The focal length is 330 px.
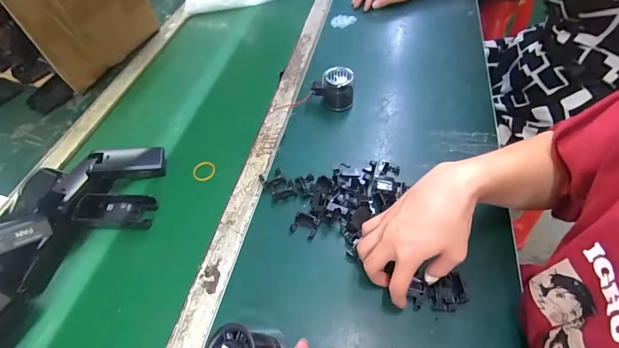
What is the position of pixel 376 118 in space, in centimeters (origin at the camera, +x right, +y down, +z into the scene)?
(11.8, -9.8, 58.3)

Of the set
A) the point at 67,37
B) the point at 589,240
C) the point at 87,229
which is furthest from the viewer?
the point at 67,37

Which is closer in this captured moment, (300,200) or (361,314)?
(361,314)

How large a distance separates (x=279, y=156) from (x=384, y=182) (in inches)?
6.62

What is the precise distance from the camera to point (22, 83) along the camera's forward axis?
674 mm

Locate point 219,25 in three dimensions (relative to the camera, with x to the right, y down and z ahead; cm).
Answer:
(-23.1, -38.3, 85.0)

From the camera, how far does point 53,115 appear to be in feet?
2.035

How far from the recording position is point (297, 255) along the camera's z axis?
0.432m

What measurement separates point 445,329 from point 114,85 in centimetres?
69.8

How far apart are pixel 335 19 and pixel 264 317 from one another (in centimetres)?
66.9

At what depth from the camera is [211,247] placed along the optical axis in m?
0.443

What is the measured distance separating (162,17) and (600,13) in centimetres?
94.5

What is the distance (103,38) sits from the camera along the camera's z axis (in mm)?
667

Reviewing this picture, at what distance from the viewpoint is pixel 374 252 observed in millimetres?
371

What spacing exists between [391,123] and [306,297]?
1.071 feet

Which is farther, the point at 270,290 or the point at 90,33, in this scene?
the point at 90,33

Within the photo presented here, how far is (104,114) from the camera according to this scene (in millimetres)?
607

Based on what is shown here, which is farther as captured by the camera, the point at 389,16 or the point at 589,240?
the point at 389,16

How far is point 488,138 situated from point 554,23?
1.226 ft

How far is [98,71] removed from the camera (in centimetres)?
67.1

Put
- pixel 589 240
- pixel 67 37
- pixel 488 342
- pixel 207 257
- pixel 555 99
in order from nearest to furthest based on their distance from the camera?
1. pixel 589 240
2. pixel 488 342
3. pixel 207 257
4. pixel 67 37
5. pixel 555 99

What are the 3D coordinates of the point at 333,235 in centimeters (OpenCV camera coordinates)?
(3.2, 8.3, 44.5)

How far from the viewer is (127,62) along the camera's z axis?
714mm
